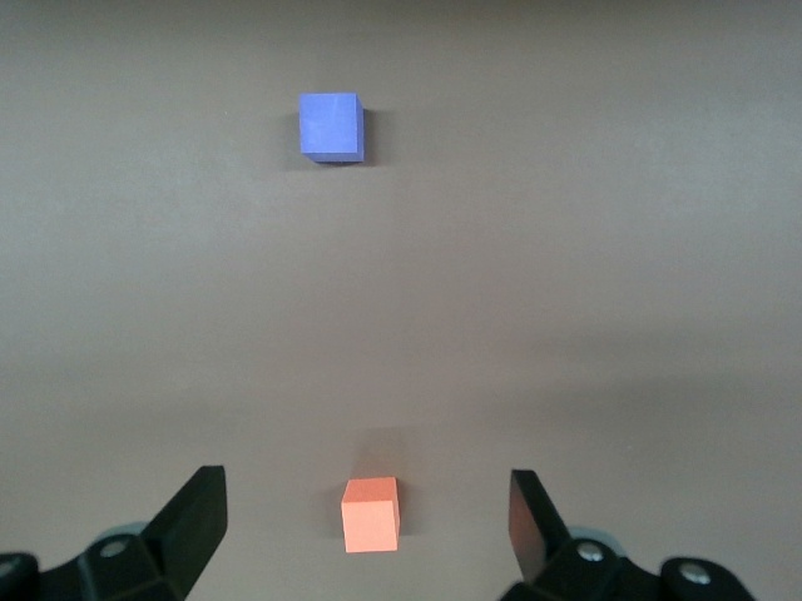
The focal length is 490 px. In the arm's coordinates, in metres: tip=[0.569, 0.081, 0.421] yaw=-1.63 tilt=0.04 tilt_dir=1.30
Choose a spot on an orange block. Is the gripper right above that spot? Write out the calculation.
Orange block: at (372, 513)
Spot straight below the gripper: (407, 314)
Offset right in the image ≈ -0.043 m
Offset up in the image ≈ -0.228 m
Image right, in the arm's axes = (cos(yaw), sin(yaw)) = (cos(-1.63), sin(-1.63)) = (-0.059, -0.998)
Image up, in the arm's axes = (-sin(yaw), cos(yaw)) = (0.998, -0.059)
Move = offset right * image right + offset up * image up = -0.043 * (-0.059, -0.998) + (-0.228) * (0.998, -0.059) = (-0.225, 0.056) m
New position = tip + move = (0.569, 0.081) + (-0.225, 0.056) = (0.344, 0.137) m
Length of the move = sqrt((-0.225)^2 + 0.056^2) = 0.232 m
Lined up (within 0.02 m)? 0.232 >= 0.02, so no
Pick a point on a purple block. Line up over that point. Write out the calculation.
Purple block: at (333, 127)
Spot straight below the gripper: (407, 314)
Offset right in the image ≈ -0.071 m
Offset up in the image ≈ 0.206 m
Image right, in the arm's axes = (cos(yaw), sin(yaw)) = (cos(-1.63), sin(-1.63)) = (-0.059, -0.998)
Image up, in the arm's axes = (-sin(yaw), cos(yaw)) = (0.998, -0.059)
Move = offset right * image right + offset up * image up = -0.071 * (-0.059, -0.998) + 0.206 * (0.998, -0.059) = (0.210, 0.059) m
New position = tip + move = (0.569, 0.081) + (0.210, 0.059) = (0.779, 0.140) m
Length of the move = sqrt(0.210^2 + 0.059^2) = 0.218 m
Lined up before moving (within 0.02 m)? 0.218 >= 0.02, so no
